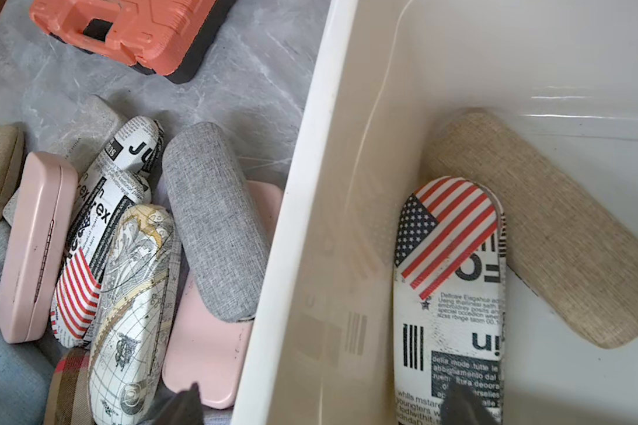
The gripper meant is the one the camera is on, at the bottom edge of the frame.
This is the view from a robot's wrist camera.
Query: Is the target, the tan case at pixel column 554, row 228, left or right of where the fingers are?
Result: right
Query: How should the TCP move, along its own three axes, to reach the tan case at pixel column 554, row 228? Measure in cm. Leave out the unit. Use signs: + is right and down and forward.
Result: 14.3, 3.6, 13.7
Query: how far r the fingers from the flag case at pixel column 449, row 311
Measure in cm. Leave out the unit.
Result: 15.8
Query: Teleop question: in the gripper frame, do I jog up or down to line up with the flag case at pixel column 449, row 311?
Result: down
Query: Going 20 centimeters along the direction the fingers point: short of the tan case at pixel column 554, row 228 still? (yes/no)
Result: No.
